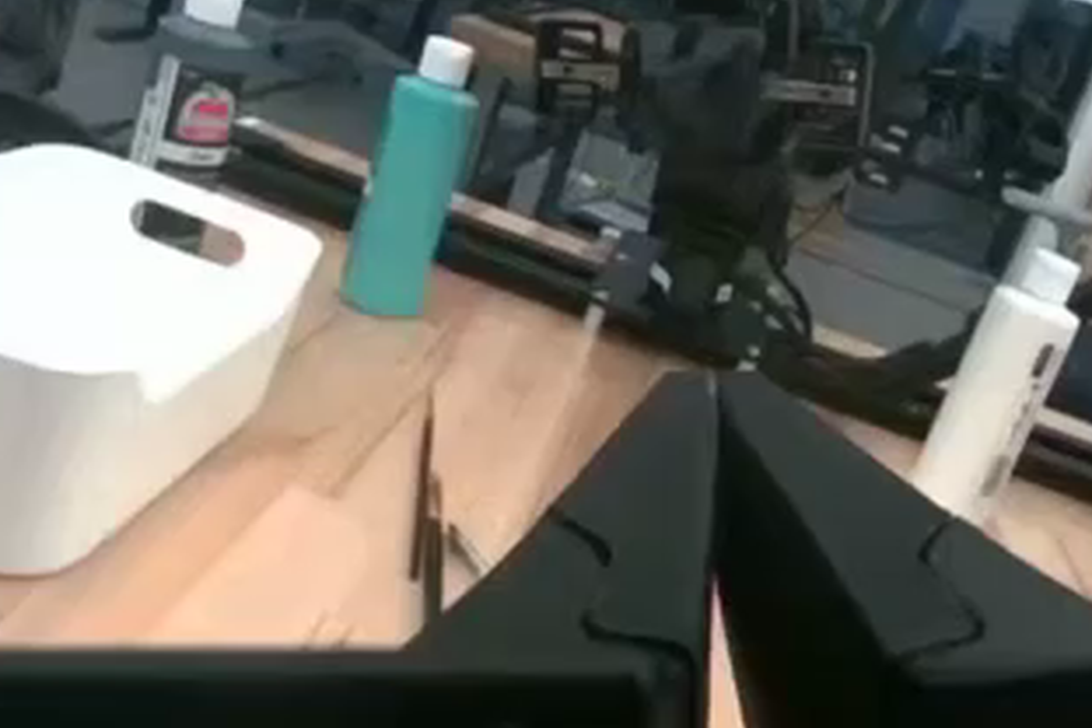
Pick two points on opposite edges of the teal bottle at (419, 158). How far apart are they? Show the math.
Physical span ≈ 16.6 cm
Opposite edges: (376, 312), (453, 39)
Span in pixels = √((453 − 376)² + (312 − 39)²) = 284 px
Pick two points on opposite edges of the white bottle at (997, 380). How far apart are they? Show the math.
Physical span ≈ 4.9 cm
Opposite edges: (963, 365), (1042, 401)
Span in pixels = √((1042 − 963)² + (401 − 365)²) = 87 px
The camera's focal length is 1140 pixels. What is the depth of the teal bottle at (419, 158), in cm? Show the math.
Distance from the camera = focal length × physical span / span in pixels = 1140 × 16.6 / 284 = 66.6 cm
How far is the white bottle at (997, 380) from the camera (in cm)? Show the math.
Distance from the camera = focal length × physical span / span in pixels = 1140 × 4.9 / 87 = 64.2 cm
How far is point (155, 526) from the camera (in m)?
0.415
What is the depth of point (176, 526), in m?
0.420
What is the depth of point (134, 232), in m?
0.516
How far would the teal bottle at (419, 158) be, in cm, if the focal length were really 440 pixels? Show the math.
Distance from the camera = focal length × physical span / span in pixels = 440 × 16.6 / 284 = 25.7 cm
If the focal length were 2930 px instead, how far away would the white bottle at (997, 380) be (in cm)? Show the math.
Distance from the camera = focal length × physical span / span in pixels = 2930 × 4.9 / 87 = 165.0 cm
